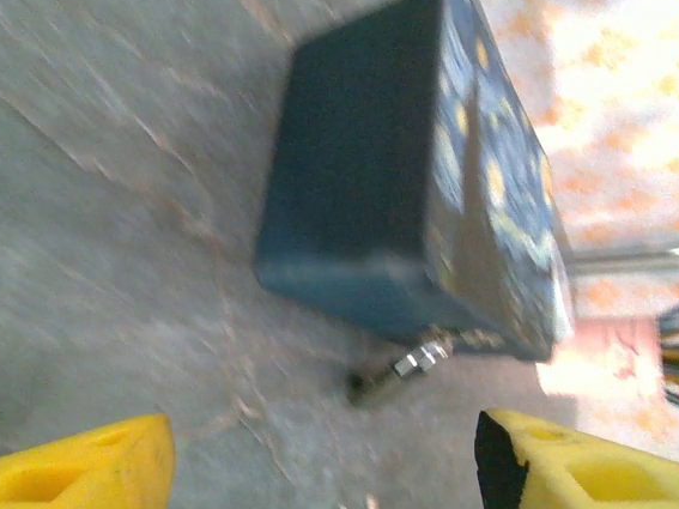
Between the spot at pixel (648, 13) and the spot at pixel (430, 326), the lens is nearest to the spot at pixel (430, 326).
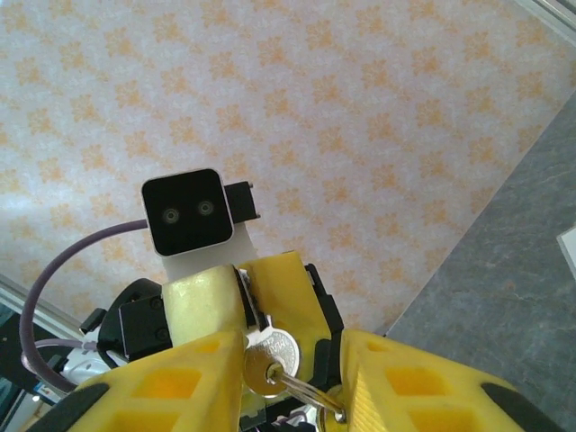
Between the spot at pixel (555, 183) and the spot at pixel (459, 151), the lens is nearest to the spot at pixel (555, 183).
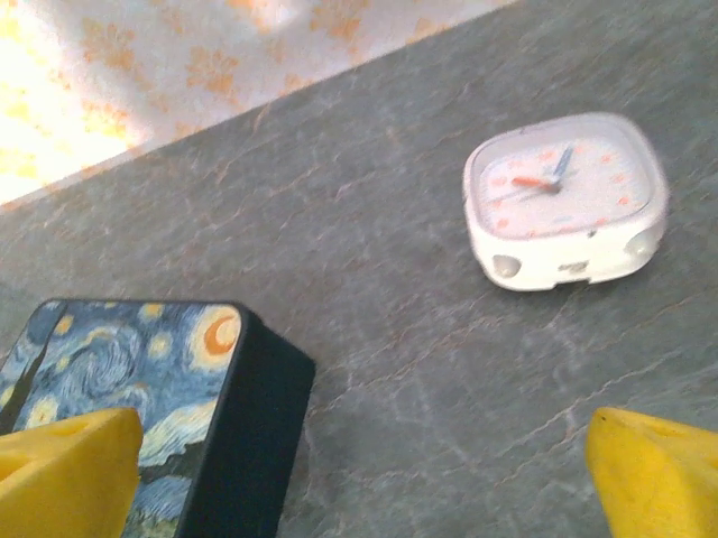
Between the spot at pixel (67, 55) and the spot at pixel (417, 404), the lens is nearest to the spot at pixel (417, 404).
